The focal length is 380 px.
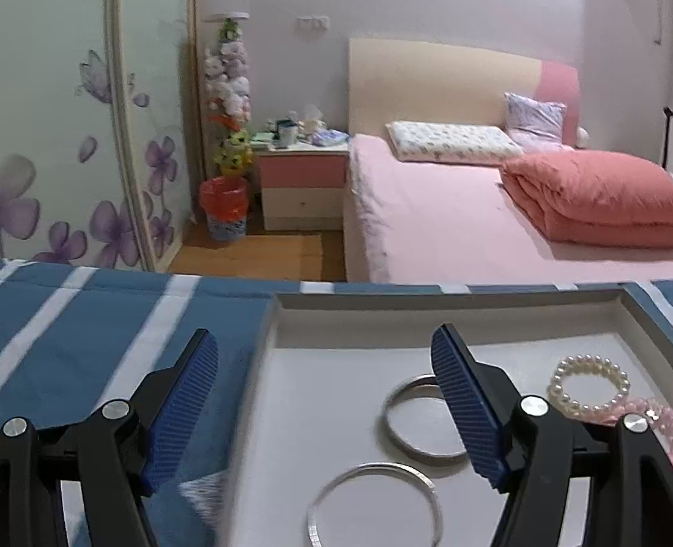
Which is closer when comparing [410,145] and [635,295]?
[635,295]

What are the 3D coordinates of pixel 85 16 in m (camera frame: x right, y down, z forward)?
(-0.826, -0.817, 0.812)

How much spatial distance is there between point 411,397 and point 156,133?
164.7 centimetres

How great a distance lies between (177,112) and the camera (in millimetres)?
1673

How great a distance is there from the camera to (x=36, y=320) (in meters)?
0.27

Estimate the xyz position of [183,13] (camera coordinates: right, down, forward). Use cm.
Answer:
(-80.5, -135.1, 151.6)

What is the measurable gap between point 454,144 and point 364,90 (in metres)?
0.59

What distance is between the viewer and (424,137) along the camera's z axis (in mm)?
1687

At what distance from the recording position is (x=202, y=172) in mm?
2076

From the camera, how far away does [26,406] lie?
19.4 cm

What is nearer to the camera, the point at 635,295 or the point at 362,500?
the point at 362,500

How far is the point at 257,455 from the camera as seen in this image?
0.635ft

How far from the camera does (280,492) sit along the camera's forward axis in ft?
0.59

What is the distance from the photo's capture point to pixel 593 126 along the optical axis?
197.8 cm

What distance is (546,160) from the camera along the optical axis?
112.7cm

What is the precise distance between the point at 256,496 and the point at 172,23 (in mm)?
1962

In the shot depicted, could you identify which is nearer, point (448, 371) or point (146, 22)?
point (448, 371)

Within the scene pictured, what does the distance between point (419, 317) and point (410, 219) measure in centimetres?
91.9

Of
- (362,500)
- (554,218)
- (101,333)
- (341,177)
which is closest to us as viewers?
(362,500)

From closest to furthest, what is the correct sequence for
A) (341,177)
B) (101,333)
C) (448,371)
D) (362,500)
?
(448,371) < (362,500) < (101,333) < (341,177)

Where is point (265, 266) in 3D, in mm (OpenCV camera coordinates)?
(-324, -30, 1719)

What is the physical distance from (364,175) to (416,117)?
0.71 meters

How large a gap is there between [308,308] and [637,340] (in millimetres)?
294
